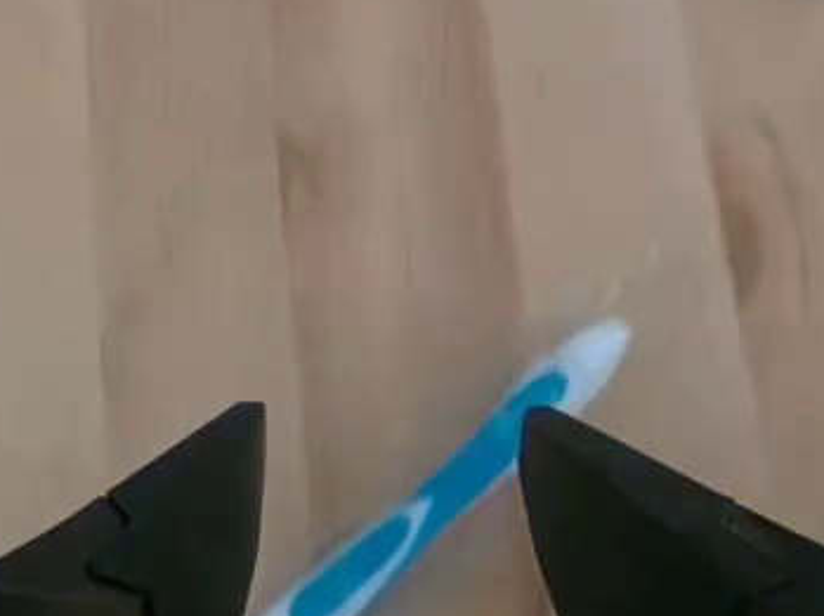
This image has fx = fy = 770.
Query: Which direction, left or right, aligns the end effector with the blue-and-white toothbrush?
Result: Left
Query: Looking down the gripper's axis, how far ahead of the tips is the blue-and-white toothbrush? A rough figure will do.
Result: 2 centimeters
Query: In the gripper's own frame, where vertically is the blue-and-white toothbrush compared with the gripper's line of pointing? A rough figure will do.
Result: 5 centimeters down
